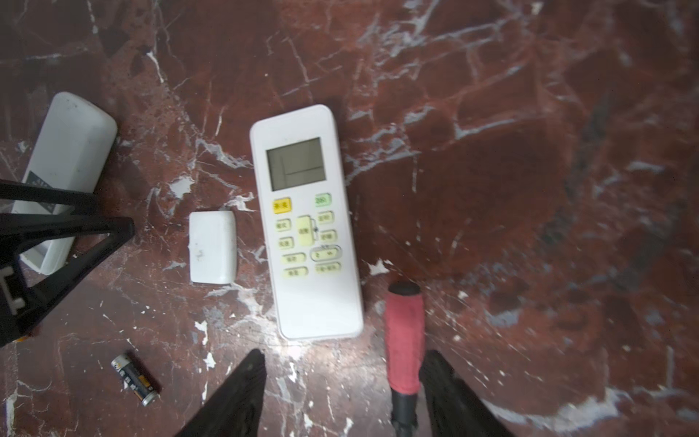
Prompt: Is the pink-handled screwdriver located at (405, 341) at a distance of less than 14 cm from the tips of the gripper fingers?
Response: Yep.

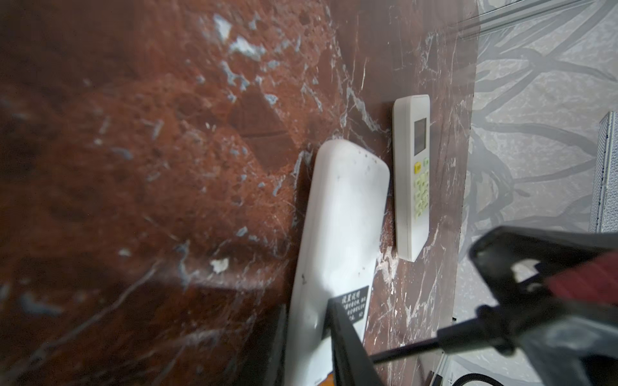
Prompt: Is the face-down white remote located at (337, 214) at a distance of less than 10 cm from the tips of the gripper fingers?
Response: Yep.

